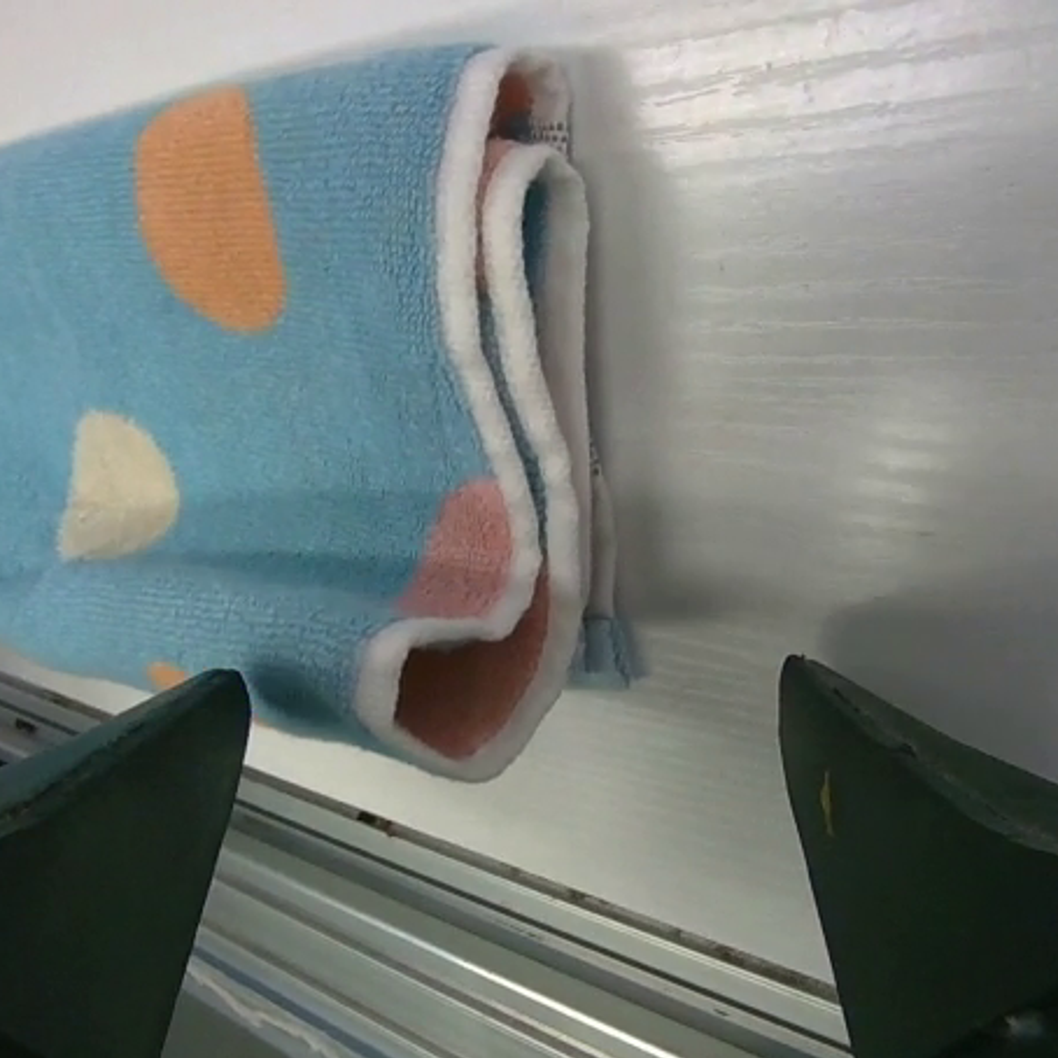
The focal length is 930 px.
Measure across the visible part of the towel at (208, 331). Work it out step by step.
Physical size ≈ 11.4 cm
Opposite edges: (171, 101), (273, 724)
Size in pixels = √((273 - 171)² + (724 - 101)²) = 631 px
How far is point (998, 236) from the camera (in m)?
0.115
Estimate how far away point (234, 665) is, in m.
0.156
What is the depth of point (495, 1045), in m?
0.262
